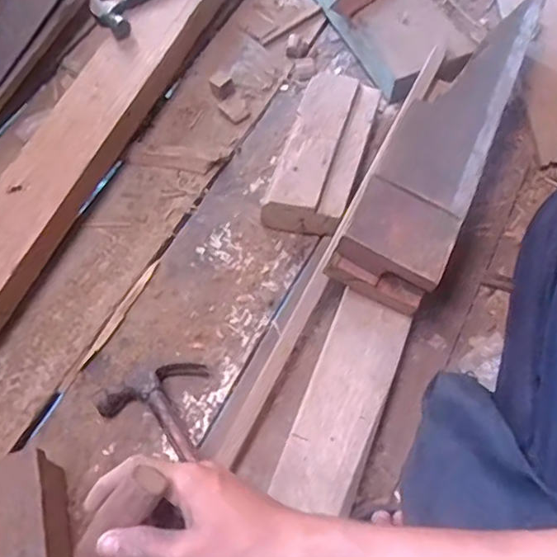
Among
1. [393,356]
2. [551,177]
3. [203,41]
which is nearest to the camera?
[393,356]

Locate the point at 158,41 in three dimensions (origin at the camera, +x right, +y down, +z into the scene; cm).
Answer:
(-17.5, -34.4, 85.5)

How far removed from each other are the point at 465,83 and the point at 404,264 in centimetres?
25.9

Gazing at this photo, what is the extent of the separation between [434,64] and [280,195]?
1.039ft

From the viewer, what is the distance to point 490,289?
764mm

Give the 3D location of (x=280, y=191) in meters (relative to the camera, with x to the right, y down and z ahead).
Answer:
(0.002, -0.113, 0.766)

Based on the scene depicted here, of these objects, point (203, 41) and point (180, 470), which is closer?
point (180, 470)

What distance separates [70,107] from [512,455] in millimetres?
703

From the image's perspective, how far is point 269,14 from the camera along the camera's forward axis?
3.254ft

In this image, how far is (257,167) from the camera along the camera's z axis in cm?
84.0

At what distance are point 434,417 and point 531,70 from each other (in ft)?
2.083

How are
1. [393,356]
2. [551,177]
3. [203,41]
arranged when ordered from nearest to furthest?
[393,356] → [551,177] → [203,41]

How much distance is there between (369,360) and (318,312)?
4.19 inches

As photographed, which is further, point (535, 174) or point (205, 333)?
point (535, 174)

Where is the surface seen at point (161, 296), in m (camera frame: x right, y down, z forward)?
(-0.149, 0.023, 0.754)

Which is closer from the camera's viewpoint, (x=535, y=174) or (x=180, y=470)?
(x=180, y=470)

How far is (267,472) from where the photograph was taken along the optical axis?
650mm

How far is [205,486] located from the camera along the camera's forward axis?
40.1 centimetres

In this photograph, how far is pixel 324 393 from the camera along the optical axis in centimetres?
65.1

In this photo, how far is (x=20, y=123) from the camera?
0.870 metres

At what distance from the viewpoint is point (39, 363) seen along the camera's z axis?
2.339 feet

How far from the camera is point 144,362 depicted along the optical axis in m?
0.717

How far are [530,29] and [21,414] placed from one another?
806 mm
